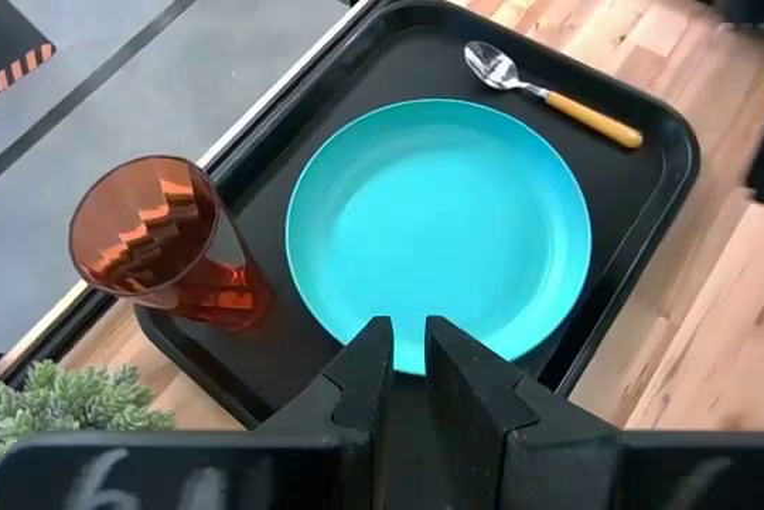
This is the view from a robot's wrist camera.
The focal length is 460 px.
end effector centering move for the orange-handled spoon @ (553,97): right 170 millimetres and up 52 millimetres
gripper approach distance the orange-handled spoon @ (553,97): 386 millimetres
